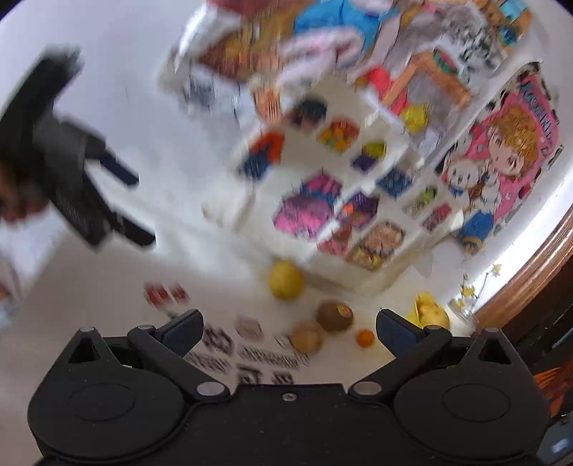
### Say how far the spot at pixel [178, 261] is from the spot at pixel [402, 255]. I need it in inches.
about 14.6 in

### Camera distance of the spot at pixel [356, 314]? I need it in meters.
about 0.504 m

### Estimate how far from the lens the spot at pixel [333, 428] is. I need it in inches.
about 1.7 in

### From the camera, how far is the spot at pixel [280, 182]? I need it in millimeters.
about 363 mm

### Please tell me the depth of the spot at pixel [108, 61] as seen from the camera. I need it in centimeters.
about 22.8 cm

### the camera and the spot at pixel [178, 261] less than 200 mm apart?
no

